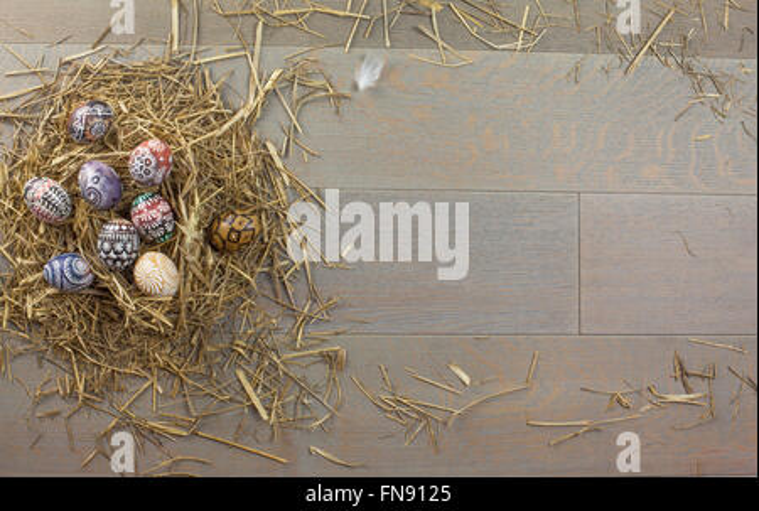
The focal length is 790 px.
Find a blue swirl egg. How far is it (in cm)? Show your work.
Location: (68, 272)
Edges: (44, 268), (93, 277)
Span in pixels = sqrt((93 - 44)^2 + (277 - 268)^2) = 50 px
Real span ≈ 5.5 cm
Distance from the camera = focal length * real span / span in pixels = 790 * 5.5 / 50 = 86.9 cm
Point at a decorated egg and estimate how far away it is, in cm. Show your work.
Location: (233, 231)
Edges: (211, 238), (258, 223)
Span in pixels = sqrt((258 - 211)^2 + (238 - 223)^2) = 49 px
Real span ≈ 5.6 cm
Distance from the camera = focal length * real span / span in pixels = 790 * 5.6 / 49 = 90.3 cm
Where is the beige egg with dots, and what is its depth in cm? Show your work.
Location: (156, 275)
Edges: (140, 257), (174, 294)
Span in pixels = sqrt((174 - 140)^2 + (294 - 257)^2) = 50 px
Real span ≈ 5.6 cm
Distance from the camera = focal length * real span / span in pixels = 790 * 5.6 / 50 = 88.5 cm
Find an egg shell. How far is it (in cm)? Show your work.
Location: (118, 245)
Edges: (117, 268), (120, 220)
Span in pixels = sqrt((120 - 117)^2 + (268 - 220)^2) = 48 px
Real span ≈ 5.4 cm
Distance from the camera = focal length * real span / span in pixels = 790 * 5.4 / 48 = 88.9 cm
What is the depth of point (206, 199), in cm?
91.0
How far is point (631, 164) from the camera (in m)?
0.97
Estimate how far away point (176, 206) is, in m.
0.91
